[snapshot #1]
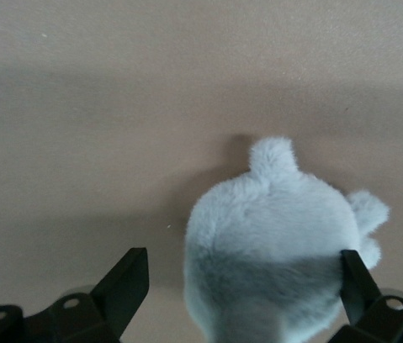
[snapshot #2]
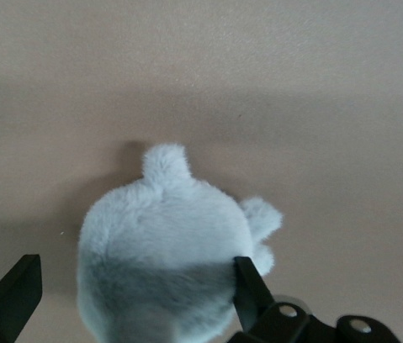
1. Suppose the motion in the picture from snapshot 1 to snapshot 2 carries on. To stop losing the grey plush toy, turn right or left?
Left
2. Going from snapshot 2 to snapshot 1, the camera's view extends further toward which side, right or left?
Left
